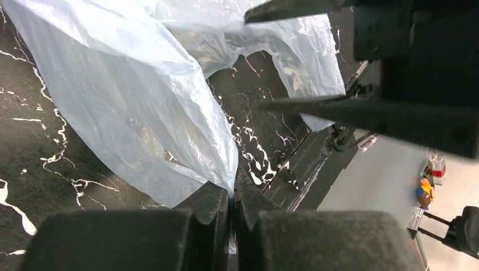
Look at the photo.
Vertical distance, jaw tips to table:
134 mm
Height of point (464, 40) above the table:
227 mm
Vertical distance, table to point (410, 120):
211 mm
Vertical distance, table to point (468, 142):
232 mm
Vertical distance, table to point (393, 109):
203 mm
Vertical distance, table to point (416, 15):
206 mm
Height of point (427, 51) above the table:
212 mm
